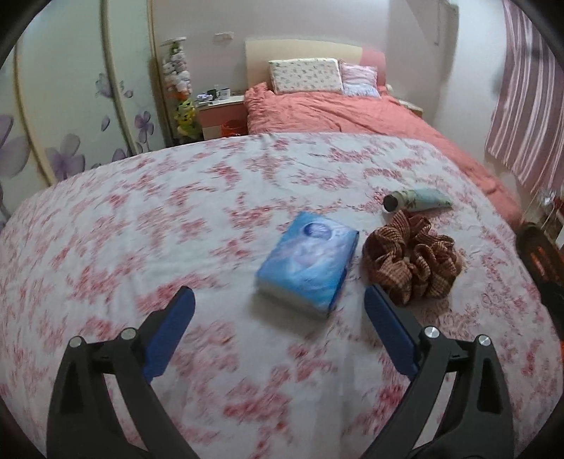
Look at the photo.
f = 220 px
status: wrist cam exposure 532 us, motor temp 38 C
### How far from the nightstand seen at (222, 113) is pixel (300, 175)? Use millimeters. No need to be exact. Number only.
1744

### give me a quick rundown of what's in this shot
An open gripper faces a few small items on a floral-patterned cloth, with a bed and pillows in the background.

### Are the camera and the brown checked scrunchie seen at (412, 263) less than 60 mm apart? Answer yes or no.
no

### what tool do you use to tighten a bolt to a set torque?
A torque wrench

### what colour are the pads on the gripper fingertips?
The fingertip pads are blue.

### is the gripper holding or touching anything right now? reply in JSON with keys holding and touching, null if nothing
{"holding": null, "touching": null}

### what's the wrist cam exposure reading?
532 us

### Tell me how far into the scene the blue tissue pack seen at (307, 265) sits, measured from the camera. Use millimeters. No need to be exact. Number only.
135

